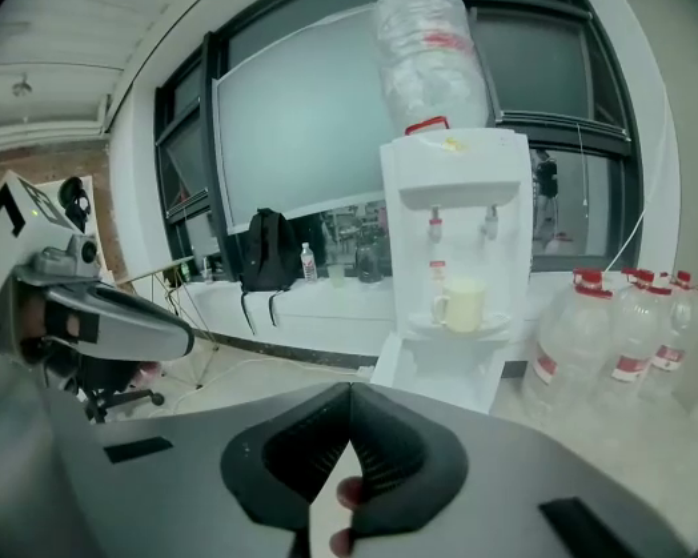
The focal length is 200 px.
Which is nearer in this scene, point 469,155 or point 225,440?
point 225,440

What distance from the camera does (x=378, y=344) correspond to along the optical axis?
0.854 metres

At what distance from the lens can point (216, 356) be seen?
1187mm

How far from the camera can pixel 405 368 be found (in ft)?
1.642

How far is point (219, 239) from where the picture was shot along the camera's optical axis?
1.362 m

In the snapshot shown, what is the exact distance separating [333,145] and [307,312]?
904 millimetres

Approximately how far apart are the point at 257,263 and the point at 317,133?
821mm

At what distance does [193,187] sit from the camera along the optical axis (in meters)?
1.460

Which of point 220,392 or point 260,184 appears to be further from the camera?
point 260,184

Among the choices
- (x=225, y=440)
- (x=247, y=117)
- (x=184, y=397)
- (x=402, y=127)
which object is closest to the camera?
(x=225, y=440)

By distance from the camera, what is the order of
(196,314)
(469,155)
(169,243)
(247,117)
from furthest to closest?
(169,243), (196,314), (247,117), (469,155)

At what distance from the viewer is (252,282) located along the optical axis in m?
1.126

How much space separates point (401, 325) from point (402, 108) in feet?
1.685

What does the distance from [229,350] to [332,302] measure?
3.050ft

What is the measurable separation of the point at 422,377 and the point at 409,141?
58.1cm

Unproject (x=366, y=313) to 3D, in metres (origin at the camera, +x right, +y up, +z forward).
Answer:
(0.075, -0.145, 0.832)

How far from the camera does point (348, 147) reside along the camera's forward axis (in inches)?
38.51

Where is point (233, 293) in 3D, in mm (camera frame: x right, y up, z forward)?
(-732, -91, 1178)

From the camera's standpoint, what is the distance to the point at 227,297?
113.8 cm

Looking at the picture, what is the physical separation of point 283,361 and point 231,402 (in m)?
0.362

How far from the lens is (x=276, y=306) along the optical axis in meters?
1.002

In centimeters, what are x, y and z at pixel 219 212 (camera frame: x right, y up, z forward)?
(-97.0, 50.1, 132.1)

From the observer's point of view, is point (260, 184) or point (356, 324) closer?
point (356, 324)
